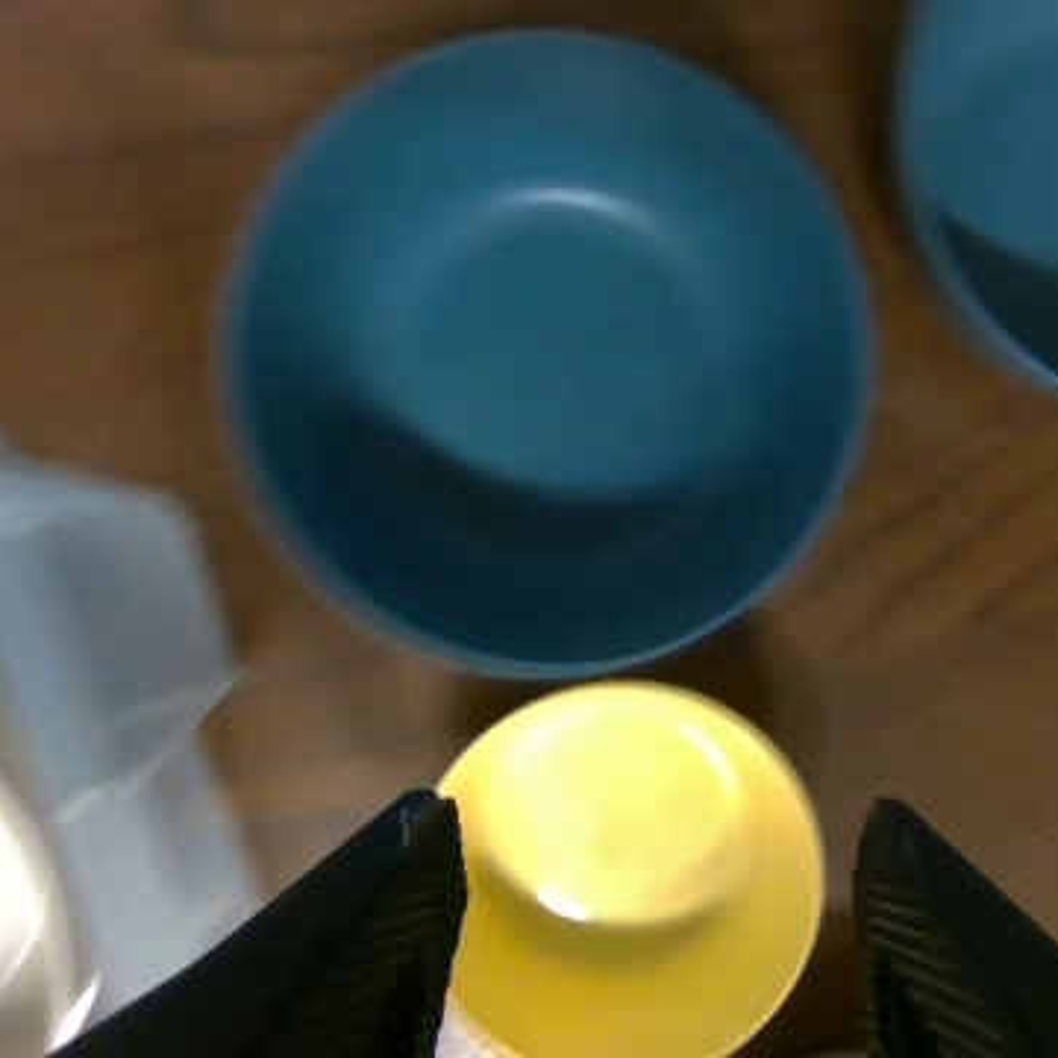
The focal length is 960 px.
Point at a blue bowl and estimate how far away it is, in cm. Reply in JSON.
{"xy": [548, 318], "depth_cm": 31.6}
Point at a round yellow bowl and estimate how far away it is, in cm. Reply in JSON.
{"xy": [639, 827], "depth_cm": 32.3}
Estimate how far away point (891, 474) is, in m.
0.327
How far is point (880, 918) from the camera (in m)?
0.084
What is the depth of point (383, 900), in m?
0.084
